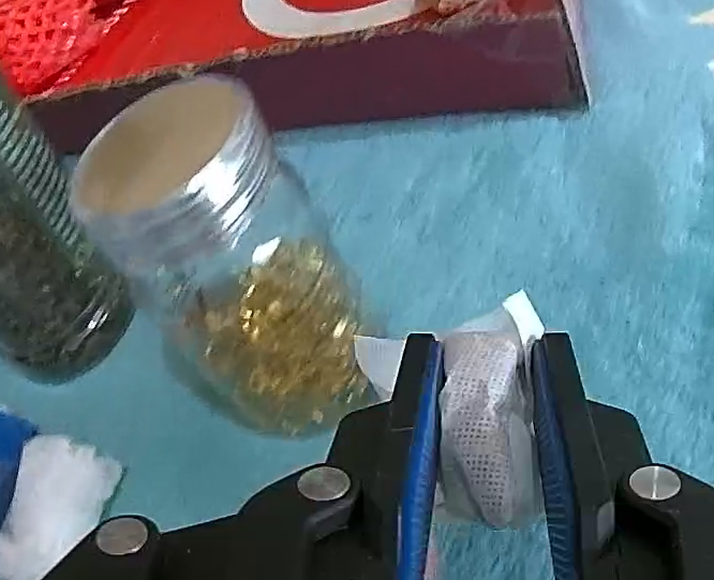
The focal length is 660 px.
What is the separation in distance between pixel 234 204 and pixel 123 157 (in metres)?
0.025

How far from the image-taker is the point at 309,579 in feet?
0.234

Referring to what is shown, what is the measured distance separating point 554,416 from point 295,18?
0.808ft

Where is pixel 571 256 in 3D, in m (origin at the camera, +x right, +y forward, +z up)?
(0.056, 0.167, 0.008)

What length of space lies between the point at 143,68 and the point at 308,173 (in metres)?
0.140

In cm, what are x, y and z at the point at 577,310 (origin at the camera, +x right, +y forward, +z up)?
(5.4, 15.6, -0.6)

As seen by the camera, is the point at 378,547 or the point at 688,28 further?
the point at 688,28

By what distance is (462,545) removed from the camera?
133 mm

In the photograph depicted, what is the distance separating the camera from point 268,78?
0.680 feet

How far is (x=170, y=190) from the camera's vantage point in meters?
0.107

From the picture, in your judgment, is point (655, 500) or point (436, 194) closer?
point (655, 500)

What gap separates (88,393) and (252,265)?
103 millimetres

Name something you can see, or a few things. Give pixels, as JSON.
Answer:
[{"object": "small white mesh pouch", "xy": [484, 431]}]

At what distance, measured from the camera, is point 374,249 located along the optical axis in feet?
0.626

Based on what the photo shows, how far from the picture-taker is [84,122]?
24.9 cm

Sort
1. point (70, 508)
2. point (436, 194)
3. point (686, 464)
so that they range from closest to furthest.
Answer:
point (686, 464)
point (70, 508)
point (436, 194)

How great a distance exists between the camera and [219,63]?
0.204 meters

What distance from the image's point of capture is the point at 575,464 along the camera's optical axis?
0.272 ft
